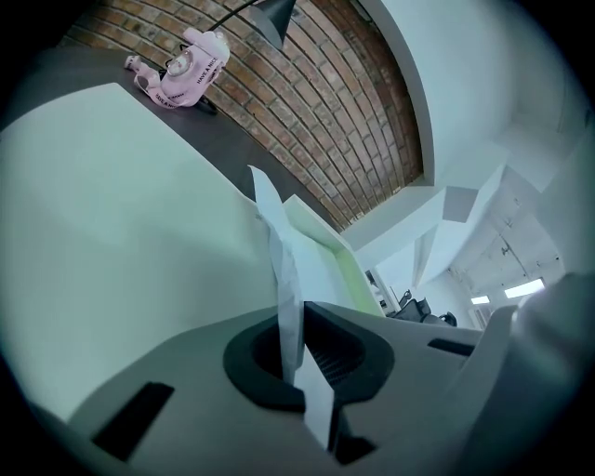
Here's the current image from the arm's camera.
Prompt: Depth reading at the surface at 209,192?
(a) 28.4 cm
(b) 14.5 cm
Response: (b) 14.5 cm

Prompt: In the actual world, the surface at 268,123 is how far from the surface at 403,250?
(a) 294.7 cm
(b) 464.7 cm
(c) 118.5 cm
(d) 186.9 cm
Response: (d) 186.9 cm

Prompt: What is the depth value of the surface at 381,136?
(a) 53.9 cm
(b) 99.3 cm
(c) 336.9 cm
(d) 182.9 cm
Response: (a) 53.9 cm

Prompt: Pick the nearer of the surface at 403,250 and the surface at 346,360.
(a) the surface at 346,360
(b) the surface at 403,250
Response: (a) the surface at 346,360

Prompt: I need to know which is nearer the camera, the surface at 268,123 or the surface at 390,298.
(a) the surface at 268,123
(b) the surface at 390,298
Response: (a) the surface at 268,123

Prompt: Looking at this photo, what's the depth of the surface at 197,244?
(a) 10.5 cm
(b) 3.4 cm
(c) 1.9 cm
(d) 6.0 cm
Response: (a) 10.5 cm

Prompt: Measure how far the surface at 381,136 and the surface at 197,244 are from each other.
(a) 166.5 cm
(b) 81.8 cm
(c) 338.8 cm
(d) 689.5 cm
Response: (b) 81.8 cm

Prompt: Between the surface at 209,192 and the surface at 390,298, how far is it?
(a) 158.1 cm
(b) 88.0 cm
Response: (a) 158.1 cm

